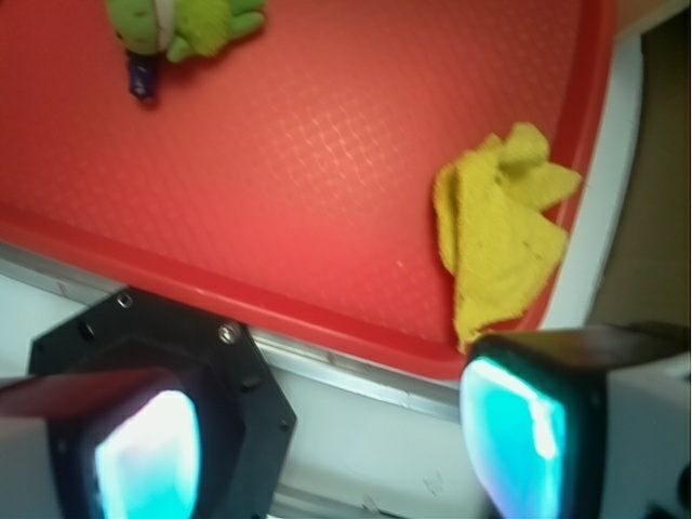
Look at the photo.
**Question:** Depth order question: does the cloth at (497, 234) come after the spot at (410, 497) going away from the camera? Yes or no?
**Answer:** No.

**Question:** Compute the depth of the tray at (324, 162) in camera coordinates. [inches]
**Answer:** It's about 8.4 inches away.

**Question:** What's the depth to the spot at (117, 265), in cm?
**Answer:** I'd estimate 19.5 centimeters.

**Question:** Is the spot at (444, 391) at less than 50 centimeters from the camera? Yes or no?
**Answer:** Yes.

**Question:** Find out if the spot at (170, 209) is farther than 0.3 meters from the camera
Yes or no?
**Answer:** No.

